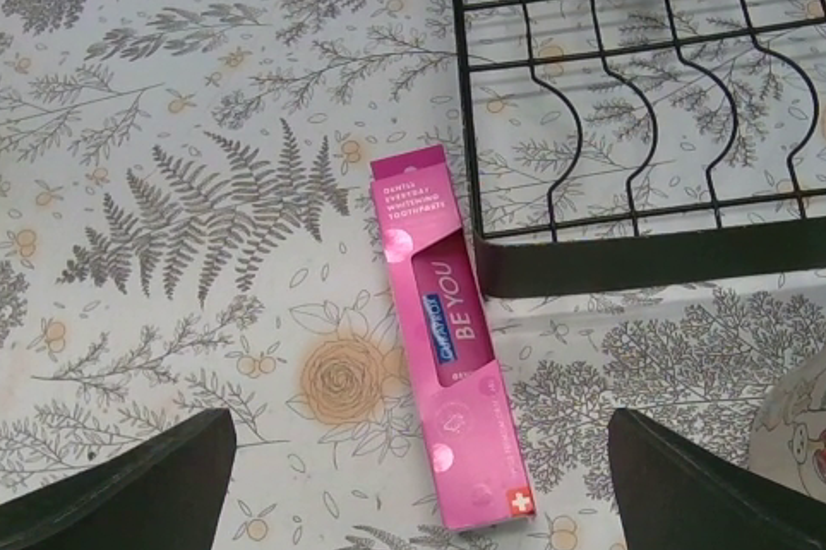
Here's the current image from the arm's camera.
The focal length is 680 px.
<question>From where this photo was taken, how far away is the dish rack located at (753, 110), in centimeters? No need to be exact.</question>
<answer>Somewhere near 33 cm.</answer>
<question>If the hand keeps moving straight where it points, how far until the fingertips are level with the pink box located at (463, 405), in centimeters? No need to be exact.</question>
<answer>Approximately 7 cm.</answer>
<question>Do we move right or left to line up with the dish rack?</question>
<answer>From what I can see, right.</answer>
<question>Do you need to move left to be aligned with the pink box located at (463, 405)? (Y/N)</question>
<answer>N</answer>
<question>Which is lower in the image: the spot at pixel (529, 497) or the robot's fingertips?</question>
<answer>The spot at pixel (529, 497) is lower in the image.</answer>
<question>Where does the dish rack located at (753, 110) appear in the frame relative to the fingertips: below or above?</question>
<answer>In the frame, the dish rack located at (753, 110) is above the fingertips.</answer>
